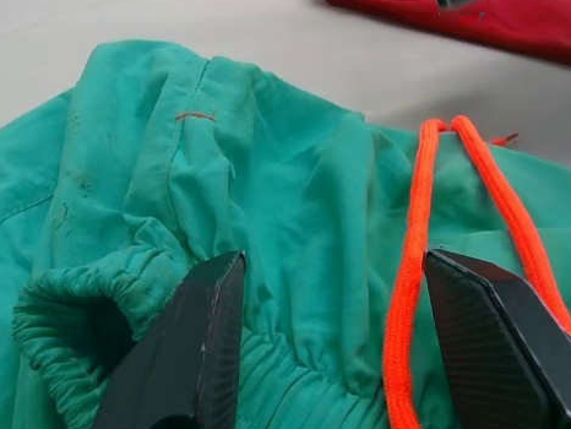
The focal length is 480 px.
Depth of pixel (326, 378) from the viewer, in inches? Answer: The depth is 3.5 inches.
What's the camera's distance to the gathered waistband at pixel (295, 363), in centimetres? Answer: 9.3 centimetres from the camera.
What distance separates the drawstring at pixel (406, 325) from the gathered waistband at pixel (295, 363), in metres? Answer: About 0.023 metres.
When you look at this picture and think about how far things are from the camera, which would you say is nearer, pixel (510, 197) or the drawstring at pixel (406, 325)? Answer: Should be the drawstring at pixel (406, 325).
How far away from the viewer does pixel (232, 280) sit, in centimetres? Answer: Maybe 7.9 centimetres.
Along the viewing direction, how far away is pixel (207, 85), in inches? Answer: About 5.7 inches from the camera.
